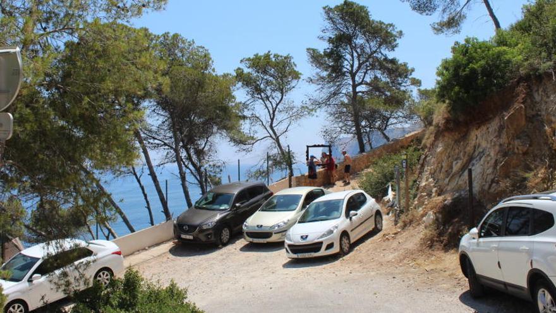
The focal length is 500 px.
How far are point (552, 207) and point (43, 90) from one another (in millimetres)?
6734

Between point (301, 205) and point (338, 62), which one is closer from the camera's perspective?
point (301, 205)

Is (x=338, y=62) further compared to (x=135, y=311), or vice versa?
(x=338, y=62)

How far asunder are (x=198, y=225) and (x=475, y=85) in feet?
28.3

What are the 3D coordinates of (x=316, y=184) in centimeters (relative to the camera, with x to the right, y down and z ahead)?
(178, 132, 2322)

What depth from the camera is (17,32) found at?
6746mm

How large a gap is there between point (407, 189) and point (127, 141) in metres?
8.35

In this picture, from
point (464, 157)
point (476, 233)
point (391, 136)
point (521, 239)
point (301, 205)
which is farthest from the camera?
point (391, 136)

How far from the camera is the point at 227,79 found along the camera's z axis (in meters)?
23.2

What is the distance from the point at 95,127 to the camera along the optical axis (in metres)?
7.44

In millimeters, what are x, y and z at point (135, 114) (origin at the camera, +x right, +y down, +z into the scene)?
(-2227, -652, 7801)

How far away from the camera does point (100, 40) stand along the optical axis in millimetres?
7762

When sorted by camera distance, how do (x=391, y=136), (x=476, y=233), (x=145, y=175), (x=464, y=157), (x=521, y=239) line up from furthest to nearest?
1. (x=391, y=136)
2. (x=145, y=175)
3. (x=464, y=157)
4. (x=476, y=233)
5. (x=521, y=239)

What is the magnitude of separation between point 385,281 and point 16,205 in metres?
6.54

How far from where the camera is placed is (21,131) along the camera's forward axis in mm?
6633

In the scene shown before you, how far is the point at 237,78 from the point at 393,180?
540 inches

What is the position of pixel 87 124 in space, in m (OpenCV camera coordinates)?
(-2.83, -0.47, 7.41)

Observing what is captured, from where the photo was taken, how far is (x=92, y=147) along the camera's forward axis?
7438 millimetres

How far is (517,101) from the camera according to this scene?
1125cm

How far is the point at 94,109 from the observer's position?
7336 millimetres

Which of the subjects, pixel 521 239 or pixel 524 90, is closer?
pixel 521 239

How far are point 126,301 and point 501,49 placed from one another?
32.6 ft

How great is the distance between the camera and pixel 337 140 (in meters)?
30.4
